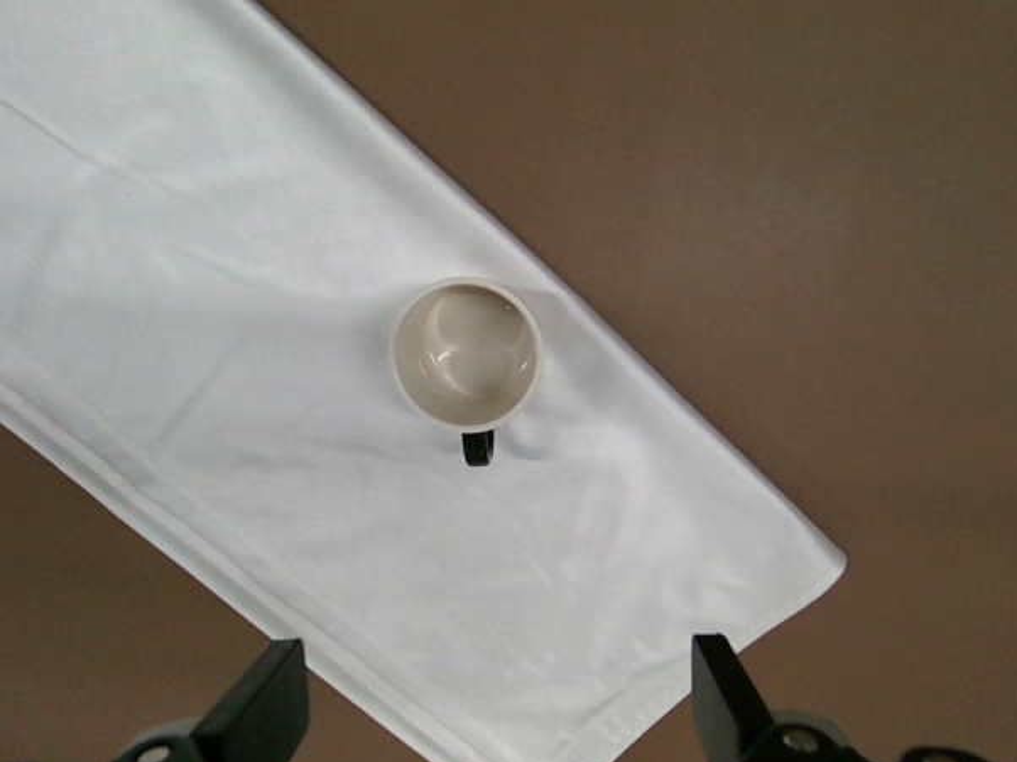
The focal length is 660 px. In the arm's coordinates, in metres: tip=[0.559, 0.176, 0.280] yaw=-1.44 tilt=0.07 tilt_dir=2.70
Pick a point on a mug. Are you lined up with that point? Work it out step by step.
Mug: at (468, 352)
Spot straight below the gripper: (541, 415)
Offset right in the image ≈ -0.053 m
Offset up in the image ≈ 0.045 m
Image right, in the arm's axes = (cos(yaw), sin(yaw)) = (cos(-1.44), sin(-1.44)) = (0.130, -0.991)
Image up, in the arm's axes = (-sin(yaw), cos(yaw)) = (0.991, 0.130)
Move = offset right × image right + offset up × image up = -0.053 × (0.130, -0.991) + 0.045 × (0.991, 0.130) = (0.038, 0.058) m
New position = tip + move = (0.559, 0.176) + (0.038, 0.058) = (0.597, 0.234) m
Length of the move = √(0.038² + 0.058²) = 0.069 m
Lined up (within 0.02 m)? 0.069 ≥ 0.02, so no
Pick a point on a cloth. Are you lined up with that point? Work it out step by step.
Cloth: at (255, 338)
Spot straight below the gripper: (541, 415)
Offset right in the image ≈ -0.207 m
Offset up in the image ≈ 0.057 m
Image right, in the arm's axes = (cos(yaw), sin(yaw)) = (cos(-1.44), sin(-1.44)) = (0.130, -0.991)
Image up, in the arm's axes = (-sin(yaw), cos(yaw)) = (0.991, 0.130)
Move = offset right × image right + offset up × image up = -0.207 × (0.130, -0.991) + 0.057 × (0.991, 0.130) = (0.030, 0.213) m
New position = tip + move = (0.559, 0.176) + (0.030, 0.213) = (0.589, 0.389) m
Length of the move = √(0.030² + 0.213²) = 0.215 m
Lined up (within 0.02 m)? 0.215 ≥ 0.02, so no
